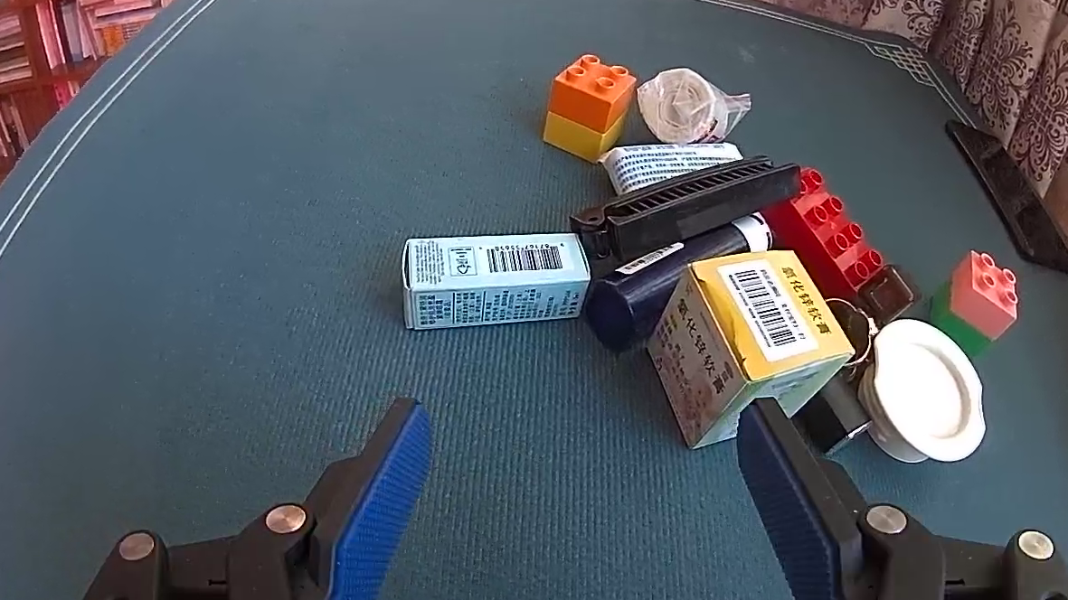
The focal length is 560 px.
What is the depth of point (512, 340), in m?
0.202
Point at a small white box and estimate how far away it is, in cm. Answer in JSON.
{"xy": [456, 277], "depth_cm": 18.5}
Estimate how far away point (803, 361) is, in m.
0.151
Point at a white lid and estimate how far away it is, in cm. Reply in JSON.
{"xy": [923, 379], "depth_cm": 19.7}
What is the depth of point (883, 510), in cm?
7.2
